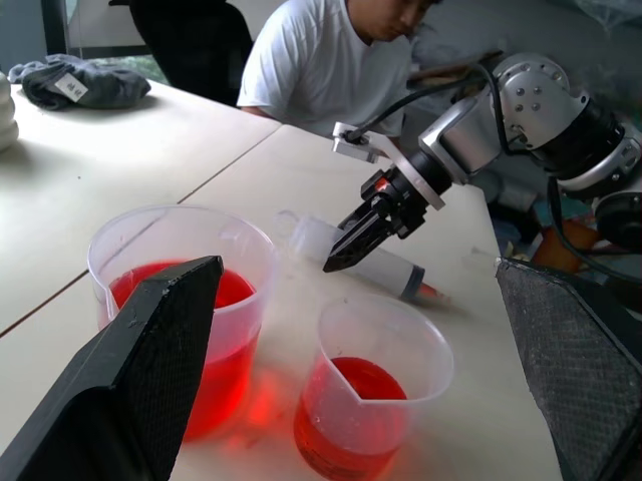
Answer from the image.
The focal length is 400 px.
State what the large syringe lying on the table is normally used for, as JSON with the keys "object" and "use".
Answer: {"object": "syringe", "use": "drawing up and dispensing liquid"}
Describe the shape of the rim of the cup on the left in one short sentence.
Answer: The rim is round, with a small pouring spout.
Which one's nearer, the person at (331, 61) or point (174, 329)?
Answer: point (174, 329)
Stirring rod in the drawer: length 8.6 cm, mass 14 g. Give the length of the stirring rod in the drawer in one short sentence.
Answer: The stirring rod in the drawer is 8.6 cm long.
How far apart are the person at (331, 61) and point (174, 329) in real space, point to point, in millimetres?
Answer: 1009
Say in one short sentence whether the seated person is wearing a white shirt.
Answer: Yes, the seated person is wearing a white shirt.
